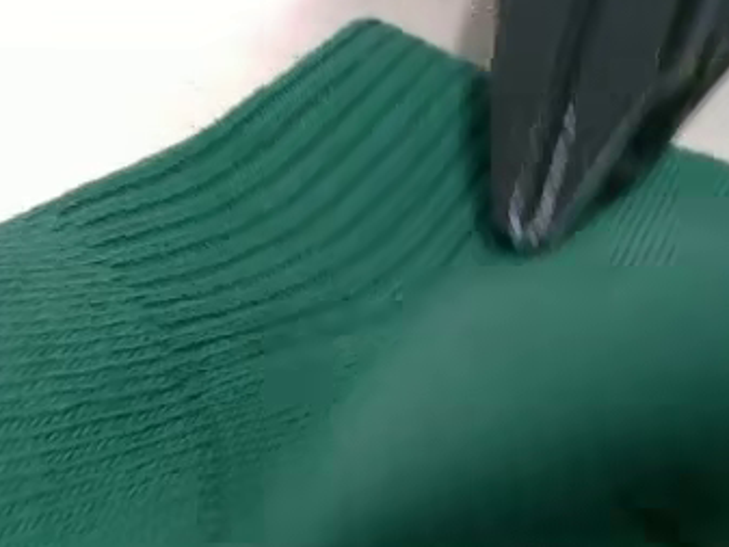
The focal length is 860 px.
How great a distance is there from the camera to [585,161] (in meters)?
0.10

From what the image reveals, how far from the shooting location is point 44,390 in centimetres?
8.2

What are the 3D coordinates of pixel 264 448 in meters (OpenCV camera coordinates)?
(-0.010, 0.018, 0.085)

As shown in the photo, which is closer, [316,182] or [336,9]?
[316,182]

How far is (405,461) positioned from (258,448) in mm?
15

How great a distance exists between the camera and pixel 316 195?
0.10 m

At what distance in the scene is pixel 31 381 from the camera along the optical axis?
3.22 inches

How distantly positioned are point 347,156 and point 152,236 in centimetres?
2.4

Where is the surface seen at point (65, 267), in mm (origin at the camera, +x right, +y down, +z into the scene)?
(-31, -1, 89)

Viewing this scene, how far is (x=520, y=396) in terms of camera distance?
8.5 cm

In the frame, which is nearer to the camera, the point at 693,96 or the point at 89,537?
the point at 89,537

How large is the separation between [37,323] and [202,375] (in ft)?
0.06

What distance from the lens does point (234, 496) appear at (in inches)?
3.20

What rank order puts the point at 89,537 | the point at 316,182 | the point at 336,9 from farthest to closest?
the point at 336,9 → the point at 316,182 → the point at 89,537

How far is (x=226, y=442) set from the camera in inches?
3.33

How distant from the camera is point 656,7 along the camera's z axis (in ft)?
0.32

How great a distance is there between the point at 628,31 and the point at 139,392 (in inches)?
2.59

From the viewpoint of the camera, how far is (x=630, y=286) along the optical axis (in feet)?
0.30

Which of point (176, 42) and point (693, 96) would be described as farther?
point (176, 42)

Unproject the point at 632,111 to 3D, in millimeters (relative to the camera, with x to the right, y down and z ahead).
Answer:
(30, -18, 98)

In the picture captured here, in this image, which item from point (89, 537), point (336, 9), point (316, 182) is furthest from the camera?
point (336, 9)

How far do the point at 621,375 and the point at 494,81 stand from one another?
40mm
